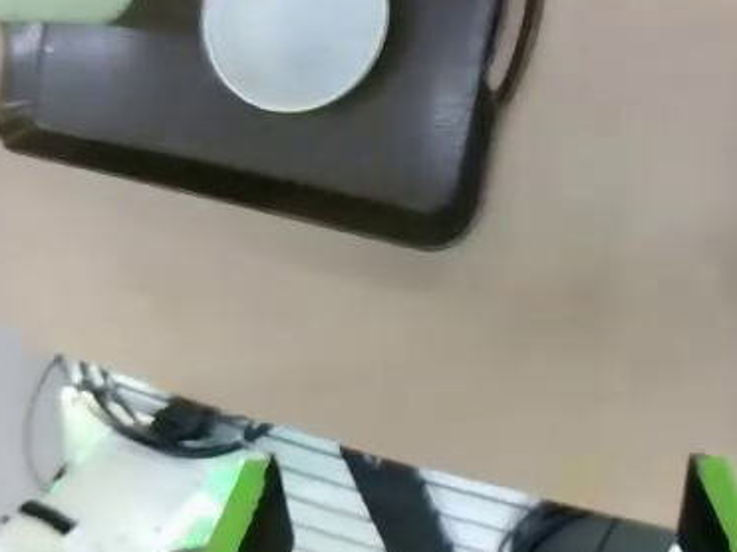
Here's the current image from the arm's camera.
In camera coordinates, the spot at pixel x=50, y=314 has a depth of 57cm.
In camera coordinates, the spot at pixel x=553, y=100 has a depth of 42cm.
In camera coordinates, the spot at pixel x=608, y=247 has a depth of 42cm.
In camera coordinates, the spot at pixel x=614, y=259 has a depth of 42cm.
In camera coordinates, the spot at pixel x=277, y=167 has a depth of 48cm.
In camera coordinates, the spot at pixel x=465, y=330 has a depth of 46cm.
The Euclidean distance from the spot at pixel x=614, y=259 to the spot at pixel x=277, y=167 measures 23cm.
